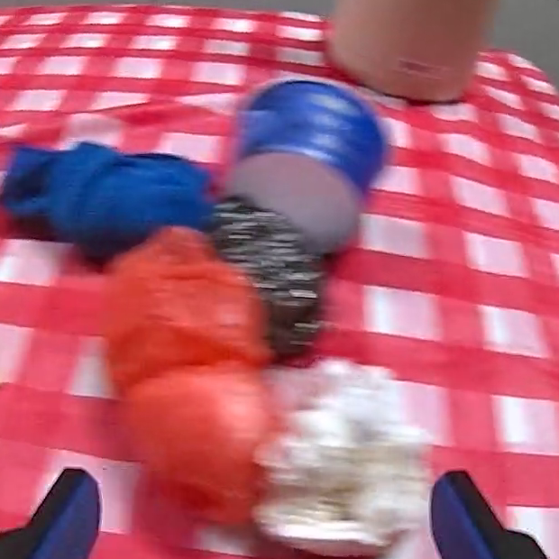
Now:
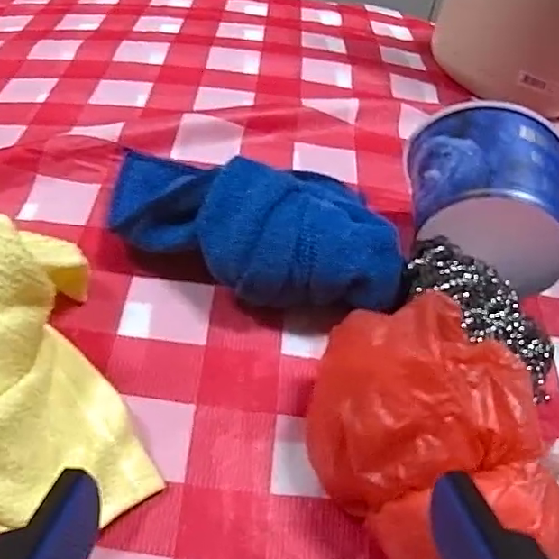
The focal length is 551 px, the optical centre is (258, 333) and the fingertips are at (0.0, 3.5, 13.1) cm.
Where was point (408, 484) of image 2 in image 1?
[133, 376]
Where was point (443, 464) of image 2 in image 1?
[156, 359]
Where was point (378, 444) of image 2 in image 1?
[117, 345]
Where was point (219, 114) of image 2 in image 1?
[106, 112]
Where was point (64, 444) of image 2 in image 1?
out of view
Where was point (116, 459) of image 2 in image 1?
out of view
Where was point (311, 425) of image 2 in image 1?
[107, 342]
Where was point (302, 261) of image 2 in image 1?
[111, 216]
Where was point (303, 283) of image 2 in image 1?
[113, 233]
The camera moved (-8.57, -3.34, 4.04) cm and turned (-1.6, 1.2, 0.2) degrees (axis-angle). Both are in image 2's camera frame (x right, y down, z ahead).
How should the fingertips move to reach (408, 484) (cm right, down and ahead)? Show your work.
Same point in image 1: (133, 376)
Lens distortion: noticeable, but triangulation still works here
Corrected for the turn = (133, 376) rotated by (1.6, -1.2, -0.2) degrees = (121, 361)
Shift in x = 121 − 408 = -287 px
Pixels from centre = 121 − 258 = -137 px
Depth = (focal length × move right − pixels from centre × move ahead) ÷ shift = (551 × (-8.57) − (-137) × 4.04) ÷ (-287) = (-4722.07 − (-553.48)) ÷ (-287) = -4168.59 ÷ (-287) = 14.5 cm
Right of the camera ≈ 4.2 cm
Down from the camera ≈ 4.2 cm
Offset = (right, down, depth) − fingertips = (4.2, 4.2, 14.5) − (0.0, 3.5, 13.1) = (4.2, 0.7, 1.4) cm
Between the fingers? maybe
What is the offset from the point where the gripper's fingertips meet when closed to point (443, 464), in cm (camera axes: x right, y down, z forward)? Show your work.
Same point in image 1: (156, 359)
Lens distortion: noticeable, but triangulation still works here
Corrected for the turn = (156, 359) rotated by (1.6, -1.2, -0.2) degrees = (144, 344)
Shift in x = 144 − 443 = -299 px
Pixels from centre = 144 − 258 = -114 px
Depth = (focal length × move right − pixels from centre × move ahead) ÷ shift = (551 × (-8.57) − (-114) × 4.04) ÷ (-299) = (-4722.07 − (-460.56)) ÷ (-299) = -4261.51 ÷ (-299) = 14.3 cm
Right of the camera ≈ 5.1 cm
Down from the camera ≈ 3.6 cm
Offset = (right, down, depth) − fingertips = (5.1, 3.6, 14.3) − (0.0, 3.5, 13.1) = (5.1, 0.1, 1.2) cm
Between the fingers? no
